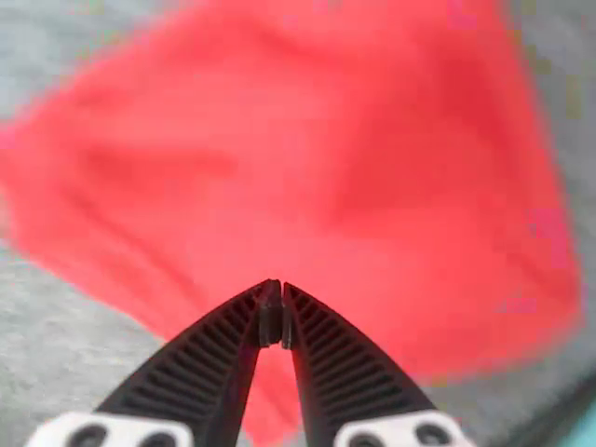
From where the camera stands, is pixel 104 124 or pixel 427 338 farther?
pixel 427 338

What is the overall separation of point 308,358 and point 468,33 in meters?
0.116

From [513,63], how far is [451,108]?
0.024m

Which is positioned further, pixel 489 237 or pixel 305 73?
pixel 489 237

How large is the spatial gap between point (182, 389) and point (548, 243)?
0.496 feet

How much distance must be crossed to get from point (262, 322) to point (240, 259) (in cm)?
6.4

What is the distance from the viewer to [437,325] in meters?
0.188

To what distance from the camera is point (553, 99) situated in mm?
147

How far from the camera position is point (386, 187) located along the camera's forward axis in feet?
0.532

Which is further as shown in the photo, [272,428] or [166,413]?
[272,428]

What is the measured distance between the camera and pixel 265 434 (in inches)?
8.57

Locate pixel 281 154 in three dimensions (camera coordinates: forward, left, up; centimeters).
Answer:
(15.8, 1.0, 2.6)

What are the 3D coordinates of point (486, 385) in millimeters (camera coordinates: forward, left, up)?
(202, -86, -77)

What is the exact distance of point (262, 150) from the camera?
0.516 feet

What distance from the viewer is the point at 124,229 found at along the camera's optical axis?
0.563 feet

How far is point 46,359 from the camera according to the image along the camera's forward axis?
20.1 cm

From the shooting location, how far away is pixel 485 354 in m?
0.194

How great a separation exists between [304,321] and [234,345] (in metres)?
0.021

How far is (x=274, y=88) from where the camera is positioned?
14.8cm

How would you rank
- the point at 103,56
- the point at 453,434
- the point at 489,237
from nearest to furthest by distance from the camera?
1. the point at 453,434
2. the point at 103,56
3. the point at 489,237

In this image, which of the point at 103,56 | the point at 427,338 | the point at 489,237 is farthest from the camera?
the point at 427,338

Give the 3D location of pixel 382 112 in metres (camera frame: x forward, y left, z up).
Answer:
(0.151, -0.027, 0.040)

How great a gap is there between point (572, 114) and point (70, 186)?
7.43 inches
